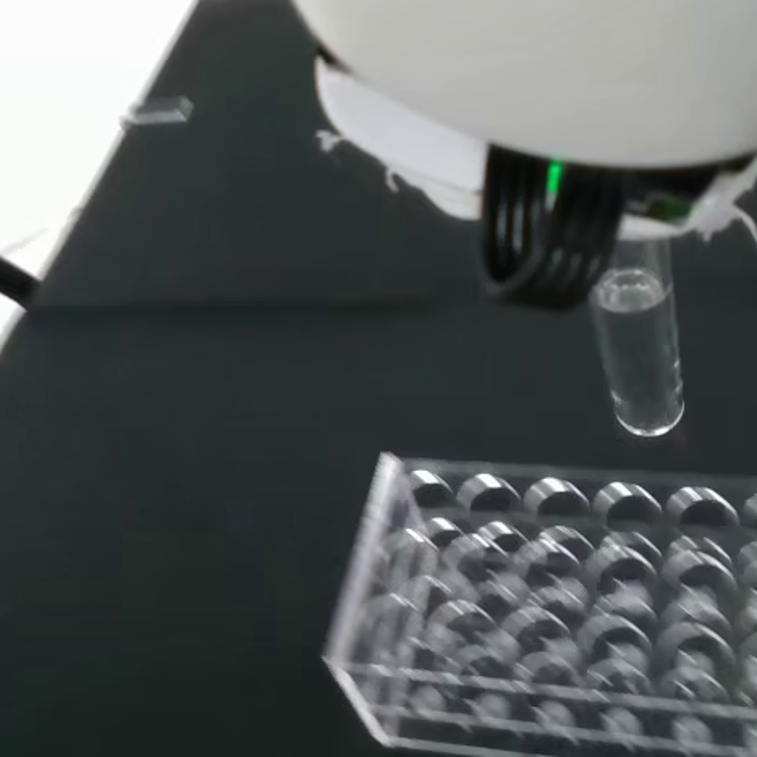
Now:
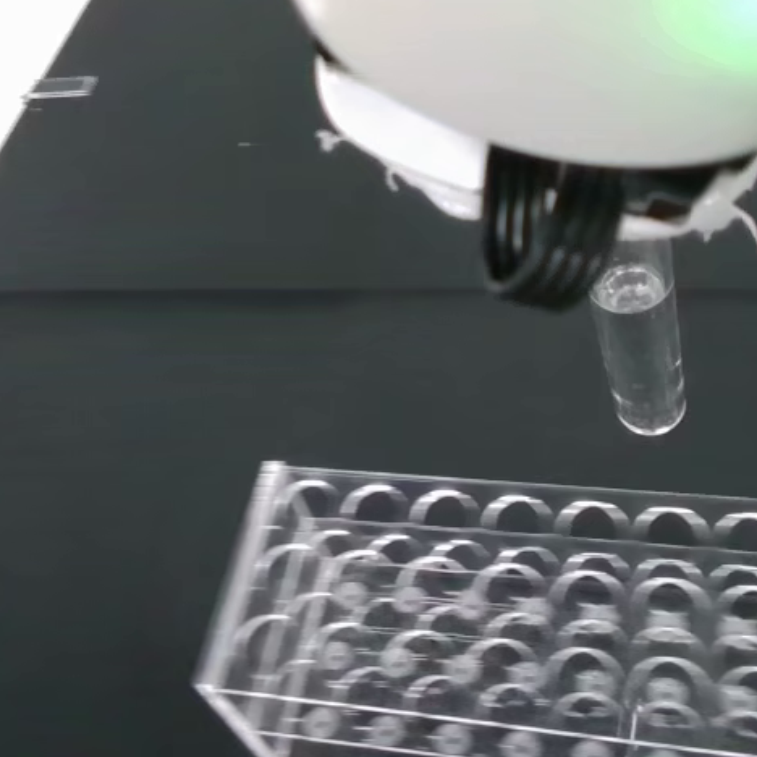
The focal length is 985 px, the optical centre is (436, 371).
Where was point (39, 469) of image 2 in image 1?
[155, 469]
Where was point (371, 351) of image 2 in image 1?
[465, 353]
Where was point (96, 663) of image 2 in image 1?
[220, 651]
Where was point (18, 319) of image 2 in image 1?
[125, 328]
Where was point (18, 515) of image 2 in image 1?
[138, 512]
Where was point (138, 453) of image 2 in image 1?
[247, 453]
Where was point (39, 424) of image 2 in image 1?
[152, 427]
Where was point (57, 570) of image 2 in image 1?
[178, 564]
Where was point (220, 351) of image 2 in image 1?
[320, 355]
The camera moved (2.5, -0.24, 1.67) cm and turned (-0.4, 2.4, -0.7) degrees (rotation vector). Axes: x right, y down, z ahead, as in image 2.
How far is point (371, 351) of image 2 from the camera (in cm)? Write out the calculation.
Same point in image 1: (465, 353)
Lens distortion: small
With the camera's turn undone = (465, 353) rotated by (0.4, -2.4, 0.7) degrees = (424, 346)
Shift in x = 424 - 371 = 53 px
Pixels from centre = 424 - 436 = -12 px
Depth = (focal length * move right - pixels from centre * move ahead) / shift = (985 * 2.5 - (-12) * 1.67) / 53 = (2462.5 - (-20.04)) / 53 = 2482.54 / 53 = 46.8 cm
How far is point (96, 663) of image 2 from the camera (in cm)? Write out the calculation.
Same point in image 1: (220, 651)
Lens distortion: small
With the camera's turn undone = (220, 651) rotated by (0.4, -2.4, 0.7) degrees = (173, 643)
Shift in x = 173 - 96 = 77 px
Pixels from centre = 173 - 436 = -263 px
Depth = (focal length * move right - pixels from centre * move ahead) / shift = (985 * 2.5 - (-263) * 1.67) / 77 = (2462.5 - (-439.21)) / 77 = 2901.71 / 77 = 37.7 cm
